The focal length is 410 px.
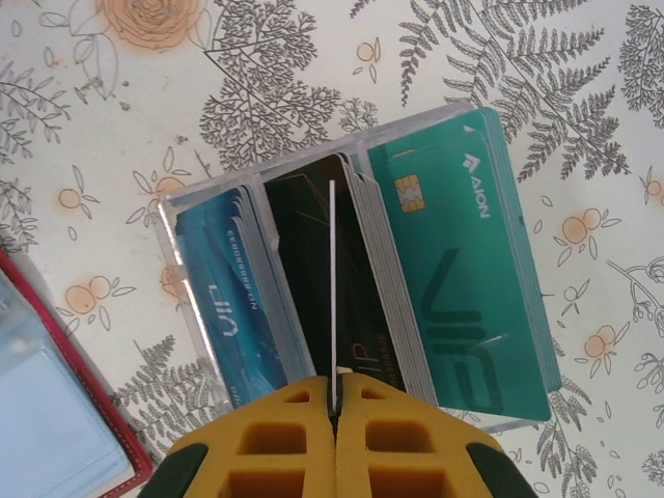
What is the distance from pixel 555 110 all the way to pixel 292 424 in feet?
0.600

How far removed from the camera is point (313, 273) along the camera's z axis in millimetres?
131

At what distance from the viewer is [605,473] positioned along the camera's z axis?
203 mm

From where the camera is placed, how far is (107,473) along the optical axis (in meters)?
0.179

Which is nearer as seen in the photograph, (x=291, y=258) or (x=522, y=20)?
(x=291, y=258)

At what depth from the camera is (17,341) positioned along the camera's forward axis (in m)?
0.166

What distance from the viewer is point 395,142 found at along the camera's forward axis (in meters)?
0.127

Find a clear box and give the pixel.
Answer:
[171,229]

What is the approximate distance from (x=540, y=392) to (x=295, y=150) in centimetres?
12.8

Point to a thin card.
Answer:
(333, 282)

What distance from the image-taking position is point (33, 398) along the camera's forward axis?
17.0cm

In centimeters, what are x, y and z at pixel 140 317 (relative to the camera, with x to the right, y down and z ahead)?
(-8.4, 3.1, 17.8)

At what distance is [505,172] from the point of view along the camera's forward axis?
11.3 centimetres

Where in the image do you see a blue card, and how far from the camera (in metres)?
[233,292], 0.141 metres

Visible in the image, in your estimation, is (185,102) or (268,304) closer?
(268,304)

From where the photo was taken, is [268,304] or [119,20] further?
[119,20]

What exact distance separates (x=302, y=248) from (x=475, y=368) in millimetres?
66

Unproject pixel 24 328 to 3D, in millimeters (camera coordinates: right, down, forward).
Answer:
(-128, 33, 168)

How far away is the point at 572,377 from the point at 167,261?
0.648ft

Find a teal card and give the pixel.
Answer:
(467, 270)

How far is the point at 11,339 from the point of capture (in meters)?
0.166
